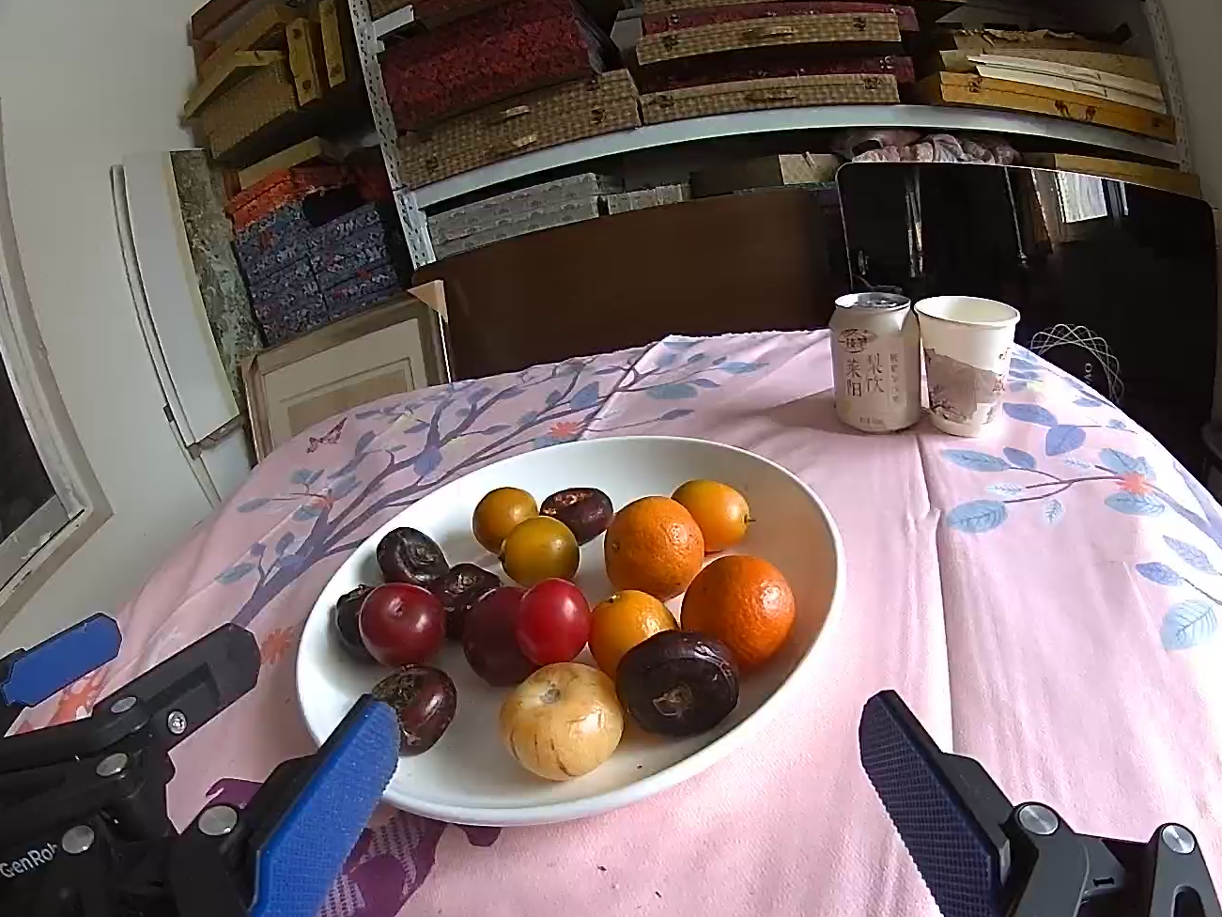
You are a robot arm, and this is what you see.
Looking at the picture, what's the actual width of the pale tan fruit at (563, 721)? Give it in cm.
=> 4.0 centimeters.
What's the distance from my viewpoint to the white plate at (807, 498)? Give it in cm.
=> 26.6 centimeters.
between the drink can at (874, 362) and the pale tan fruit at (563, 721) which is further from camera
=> The drink can.
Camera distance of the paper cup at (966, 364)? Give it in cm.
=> 31.0 centimeters.
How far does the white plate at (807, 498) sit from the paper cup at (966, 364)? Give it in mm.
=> 163 millimeters.
